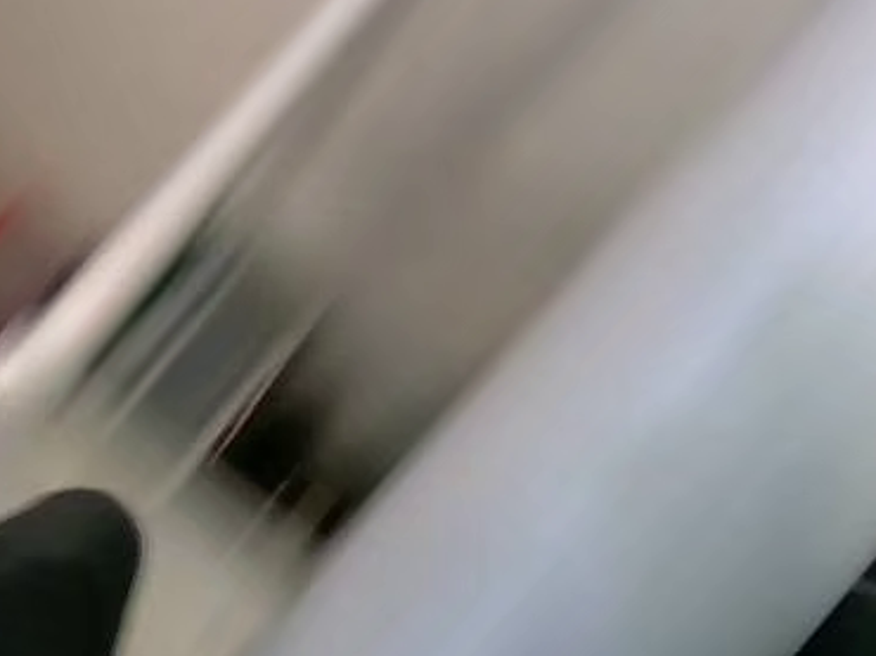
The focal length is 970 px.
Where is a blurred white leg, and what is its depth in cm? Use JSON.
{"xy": [657, 479], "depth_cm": 7.0}
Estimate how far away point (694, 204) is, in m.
0.08
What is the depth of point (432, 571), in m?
0.07
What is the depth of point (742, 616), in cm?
7.2
